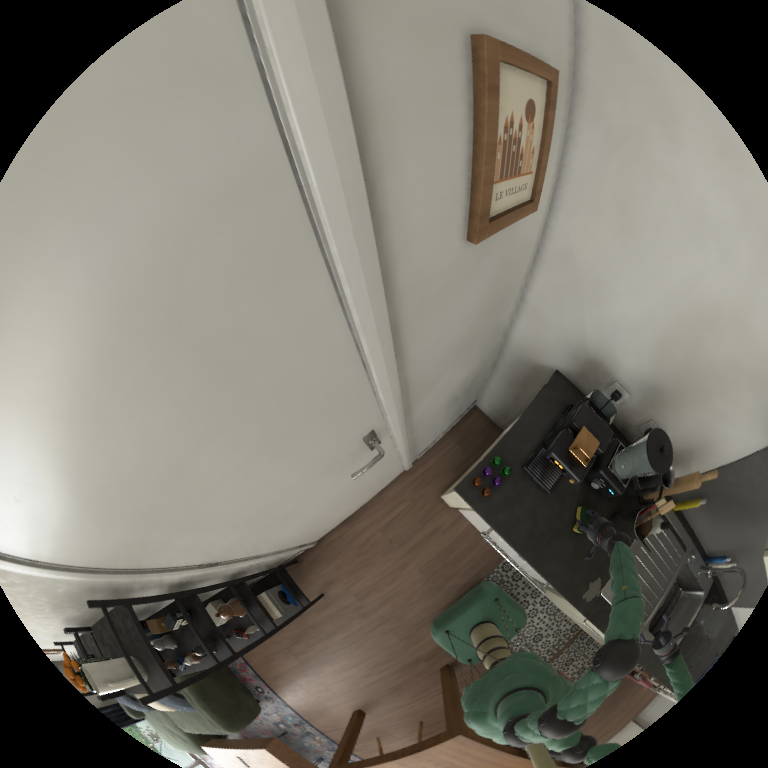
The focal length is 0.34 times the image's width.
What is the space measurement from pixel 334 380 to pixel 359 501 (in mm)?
1195

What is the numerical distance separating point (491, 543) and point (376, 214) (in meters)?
1.11

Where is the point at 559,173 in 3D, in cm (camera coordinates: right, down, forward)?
(46.4, -55.7, 41.7)

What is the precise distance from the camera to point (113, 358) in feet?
0.47

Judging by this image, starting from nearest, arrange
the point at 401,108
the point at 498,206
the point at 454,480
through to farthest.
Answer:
the point at 401,108 → the point at 498,206 → the point at 454,480

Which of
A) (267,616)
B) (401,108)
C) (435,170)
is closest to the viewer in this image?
(401,108)

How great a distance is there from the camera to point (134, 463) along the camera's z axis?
218mm

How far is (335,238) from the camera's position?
0.23m

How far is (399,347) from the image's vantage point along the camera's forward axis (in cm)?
50.9

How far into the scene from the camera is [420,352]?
592 mm

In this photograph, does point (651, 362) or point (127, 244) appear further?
point (651, 362)

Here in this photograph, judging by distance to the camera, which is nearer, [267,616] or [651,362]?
[651,362]

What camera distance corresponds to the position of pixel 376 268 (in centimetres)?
29.4

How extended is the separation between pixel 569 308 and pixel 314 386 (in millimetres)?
844

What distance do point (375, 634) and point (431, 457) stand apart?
133.3cm

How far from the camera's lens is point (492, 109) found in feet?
0.60

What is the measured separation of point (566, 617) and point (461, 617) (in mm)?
899

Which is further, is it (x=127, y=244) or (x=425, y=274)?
(x=425, y=274)

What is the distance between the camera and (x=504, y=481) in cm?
78.2

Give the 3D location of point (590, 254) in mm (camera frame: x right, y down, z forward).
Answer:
(591, -370, 517)

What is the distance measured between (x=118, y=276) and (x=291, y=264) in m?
0.17

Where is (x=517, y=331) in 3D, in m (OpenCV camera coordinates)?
(0.575, -0.226, 1.010)

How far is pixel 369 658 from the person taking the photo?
3.500 ft
